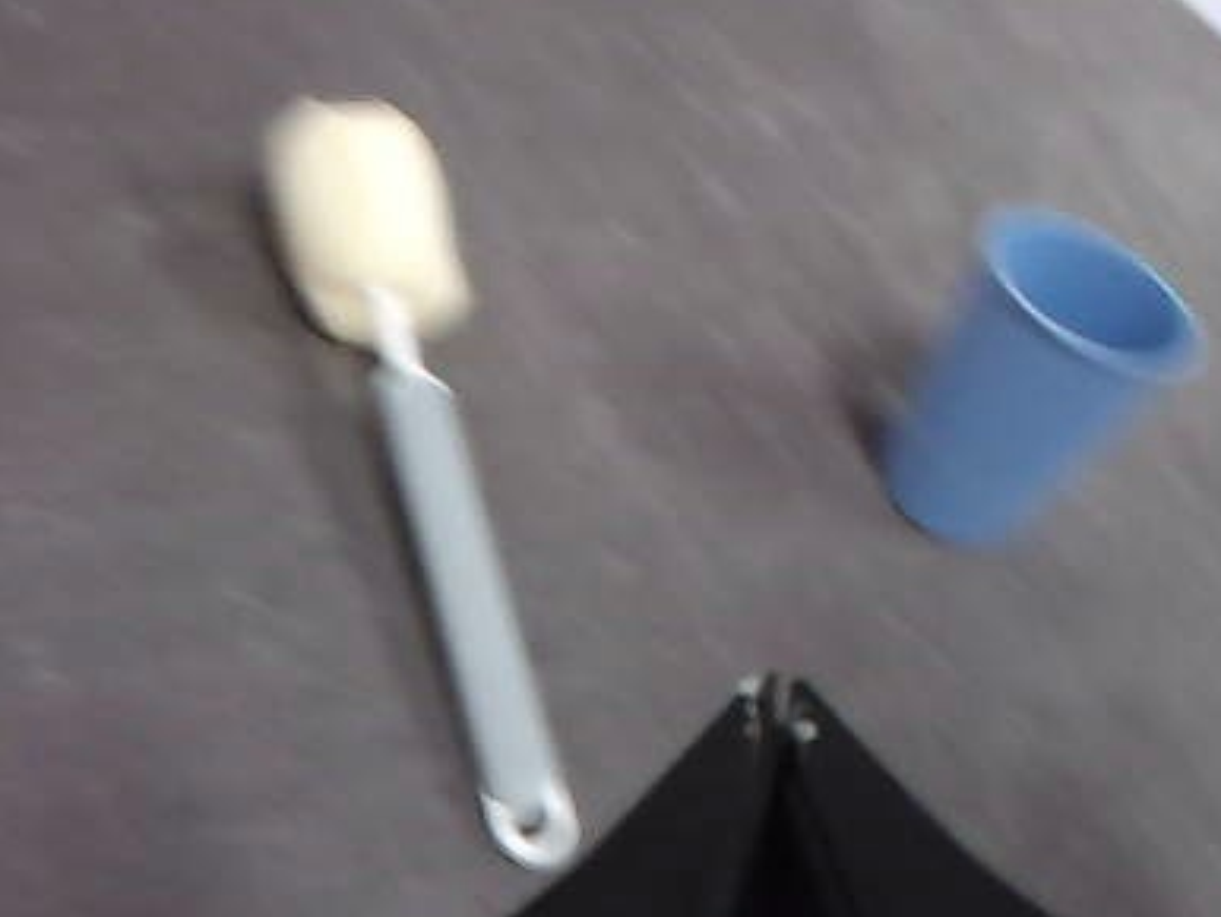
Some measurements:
Which side edge of the image is the blue cup close to, right or left?
(1) left
(2) right
Answer: (2) right
Would the blue cup mostly fit inside a crop of the image's left half?
(1) yes
(2) no
Answer: (2) no
